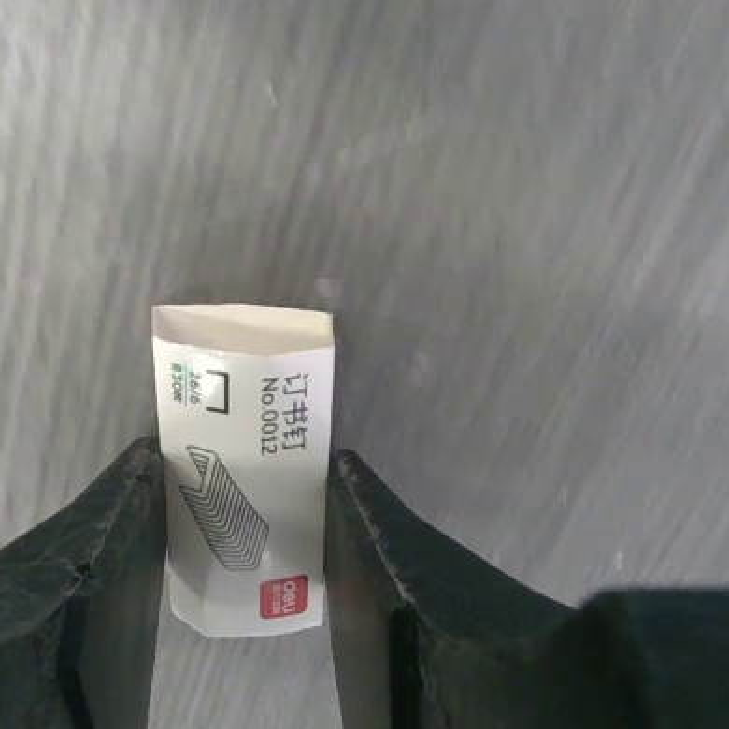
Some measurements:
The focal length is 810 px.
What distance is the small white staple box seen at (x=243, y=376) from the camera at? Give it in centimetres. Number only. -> 12.1
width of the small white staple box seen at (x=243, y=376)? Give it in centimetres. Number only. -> 2.6
